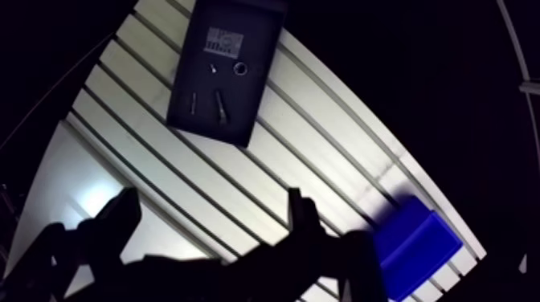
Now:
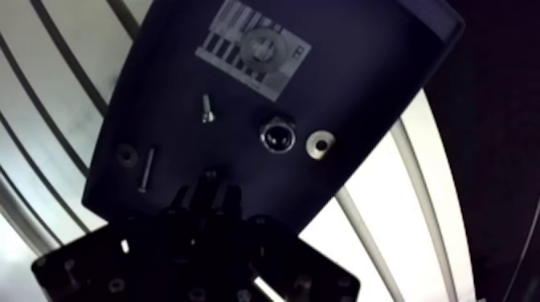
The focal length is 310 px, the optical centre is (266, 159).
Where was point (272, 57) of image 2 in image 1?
[230, 43]
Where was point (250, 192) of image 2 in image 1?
[238, 99]
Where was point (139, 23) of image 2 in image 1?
[181, 47]
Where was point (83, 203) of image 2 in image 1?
[166, 123]
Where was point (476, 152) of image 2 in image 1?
[455, 113]
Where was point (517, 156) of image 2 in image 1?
[495, 103]
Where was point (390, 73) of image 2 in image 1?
[273, 32]
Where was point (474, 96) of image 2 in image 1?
[433, 67]
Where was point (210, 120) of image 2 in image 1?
[214, 71]
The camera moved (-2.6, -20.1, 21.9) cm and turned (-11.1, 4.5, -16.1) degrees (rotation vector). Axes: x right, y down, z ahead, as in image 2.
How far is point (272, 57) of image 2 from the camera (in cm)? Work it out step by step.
In image 1: (230, 43)
Lens distortion: too large to triangulate
Depth by eye: about 15.1 cm
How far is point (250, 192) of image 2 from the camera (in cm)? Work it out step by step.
In image 1: (238, 99)
Lens distortion: small
Corrected for the turn = (238, 99) rotated by (11.1, -4.5, 16.1) degrees = (239, 24)
Shift in y = 24 - 192 = -168 px
Pixels from centre = 24 - 159 = -135 px
Depth = (focal length * move down - pixels from centre * move ahead) / shift = (310 * (-20.1) - (-135) * 21.9) / (-168) = (-6231 - (-2956.5)) / (-168) = -3274.5 / (-168) = 19.5 cm
